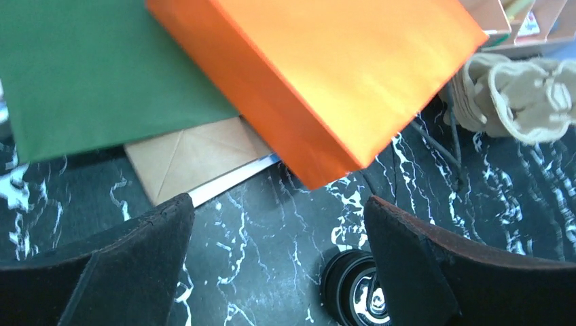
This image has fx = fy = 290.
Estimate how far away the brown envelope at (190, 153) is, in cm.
29.2
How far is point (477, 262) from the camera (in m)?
0.07
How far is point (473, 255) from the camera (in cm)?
7.3
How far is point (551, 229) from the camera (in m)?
0.47
